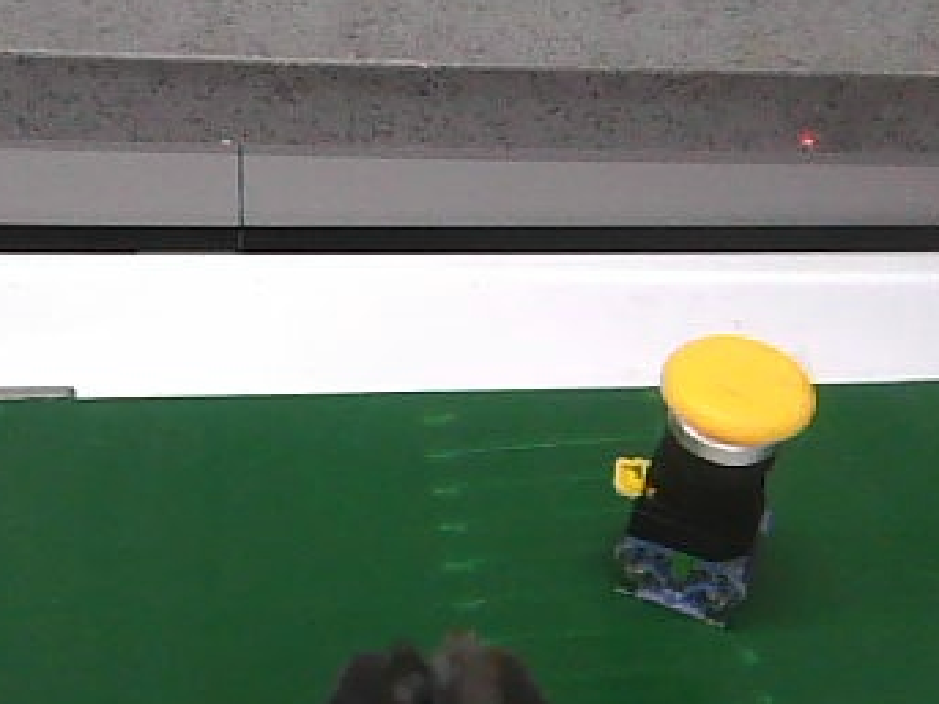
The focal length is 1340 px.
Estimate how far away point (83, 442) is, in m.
0.41
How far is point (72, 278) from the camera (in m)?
0.58
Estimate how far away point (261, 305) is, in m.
0.57
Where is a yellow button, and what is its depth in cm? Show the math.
Pixel: (732, 384)
Edges: (661, 390), (814, 390)
Span in pixels = 814 − 661 = 153 px
Real span ≈ 3.9 cm
Depth = focal length × real span / span in pixels = 1340 × 3.9 / 153 = 34.2 cm
